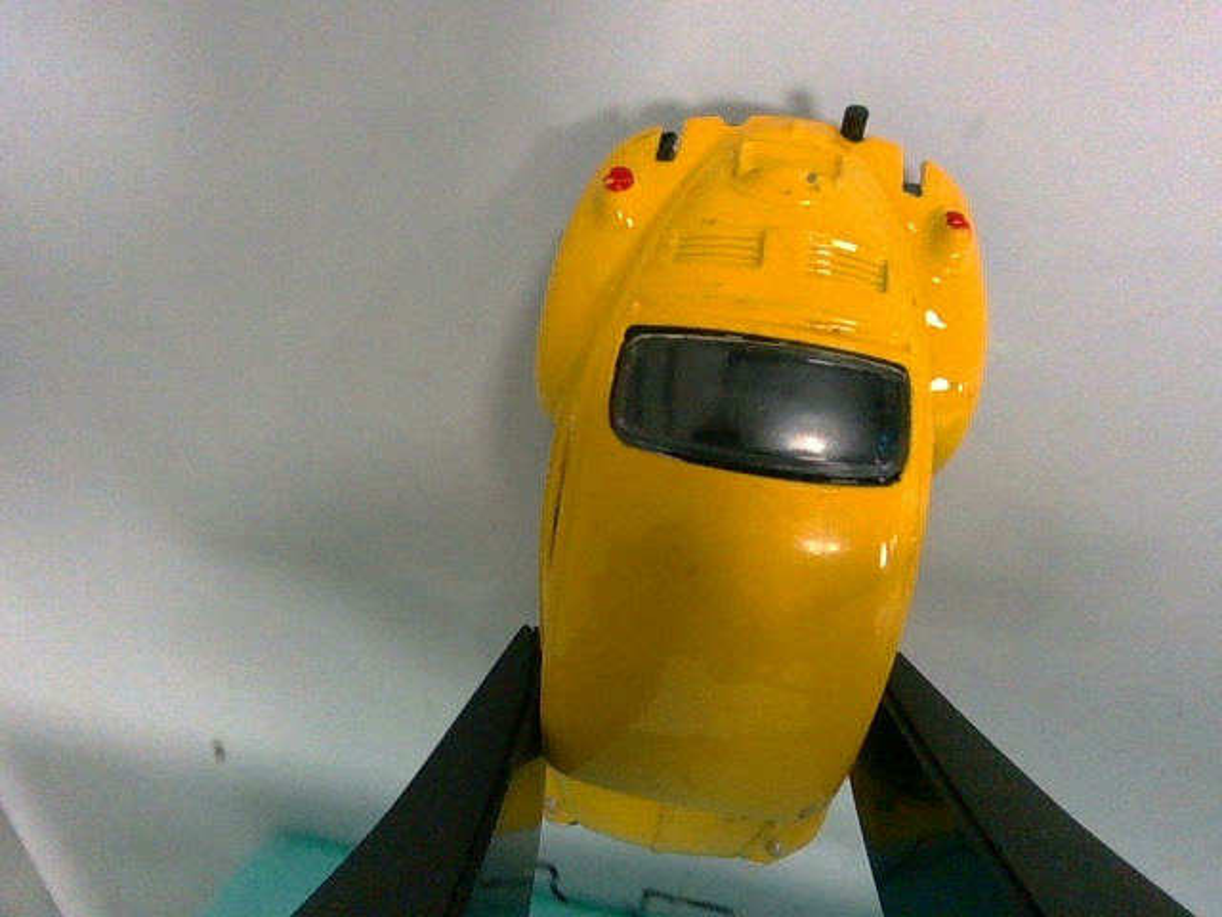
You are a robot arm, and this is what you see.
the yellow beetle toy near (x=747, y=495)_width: 0.036 m
